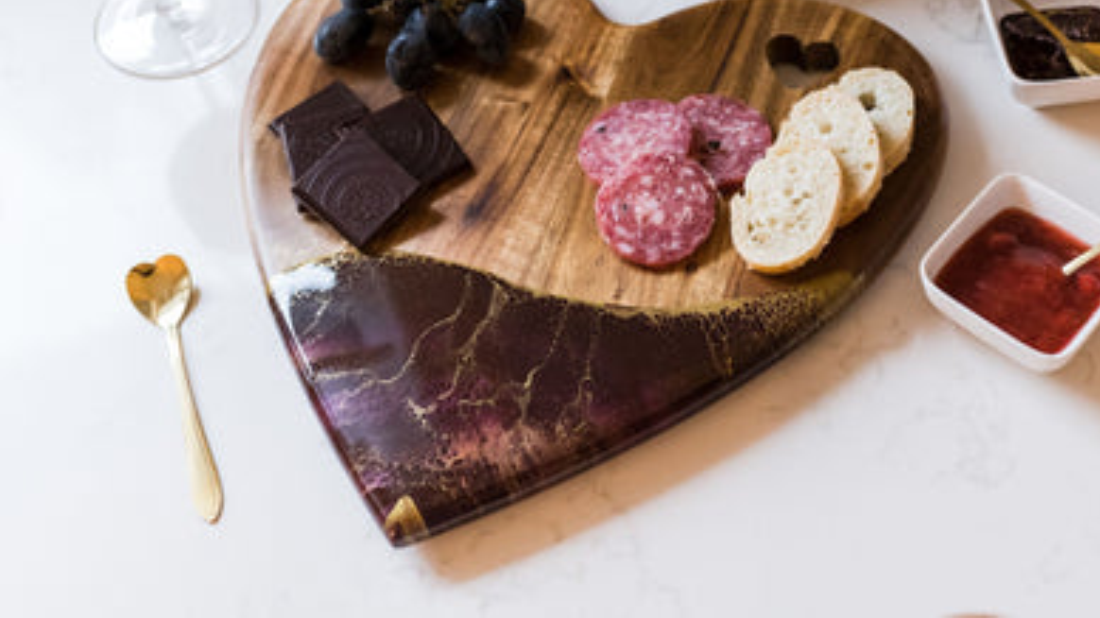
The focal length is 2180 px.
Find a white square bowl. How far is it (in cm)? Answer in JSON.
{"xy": [1044, 211], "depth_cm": 99.0}
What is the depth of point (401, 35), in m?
1.038
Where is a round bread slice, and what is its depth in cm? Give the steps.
Location: (843, 140)
Edges: (812, 92), (871, 199)
Size in pixels = sqrt((871 - 812)**2 + (199 - 92)**2) = 122 px
True size ~ 5.6 cm
Depth = focal length * true size / size in pixels = 2180 * 5.6 / 122 = 100.1 cm
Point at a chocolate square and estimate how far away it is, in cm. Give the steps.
Location: (358, 188)
Edges: (299, 177), (412, 199)
Size in pixels = sqrt((412 - 299)**2 + (199 - 177)**2) = 115 px
True size ~ 5.3 cm
Depth = focal length * true size / size in pixels = 2180 * 5.3 / 115 = 100.5 cm
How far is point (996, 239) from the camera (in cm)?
98.4
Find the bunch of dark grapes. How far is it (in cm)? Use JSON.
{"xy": [423, 7], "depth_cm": 104.5}
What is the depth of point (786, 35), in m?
1.051
